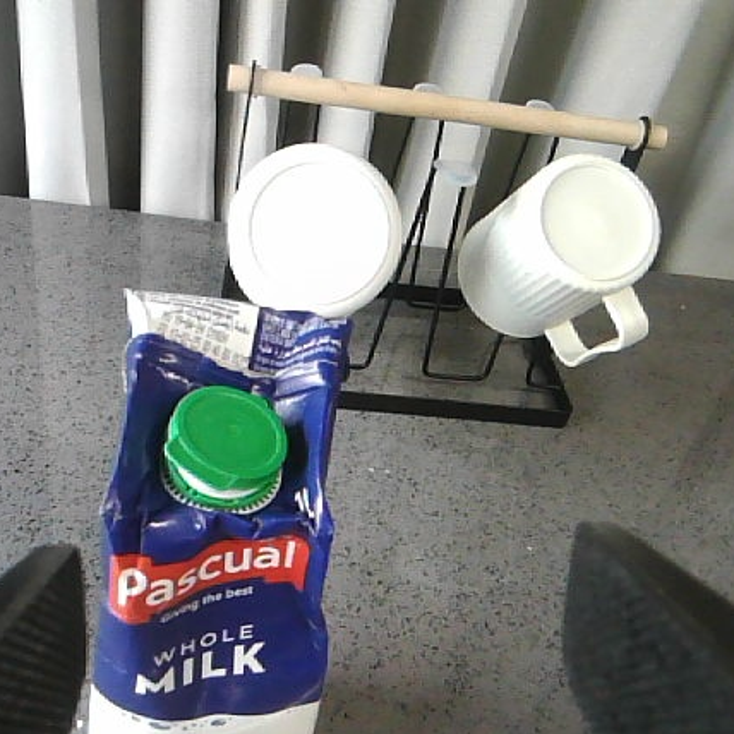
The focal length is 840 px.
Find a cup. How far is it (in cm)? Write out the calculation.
Pixel: (565, 247)
Edges: (500, 331), (652, 201)
Apparent size = sqrt((652 - 500)^2 + (331 - 201)^2) = 200 px
True size ≈ 11.2 cm
Depth = focal length * true size / apparent size = 840 * 11.2 / 200 = 47.0 cm
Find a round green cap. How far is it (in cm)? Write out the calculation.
Pixel: (227, 445)
Edges: (168, 436), (284, 460)
Apparent size = sqrt((284 - 168)^2 + (460 - 436)^2) = 118 px
True size ≈ 2.9 cm
Depth = focal length * true size / apparent size = 840 * 2.9 / 118 = 20.6 cm
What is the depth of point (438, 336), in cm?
58.3
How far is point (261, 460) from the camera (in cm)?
21.0
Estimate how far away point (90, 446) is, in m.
0.458
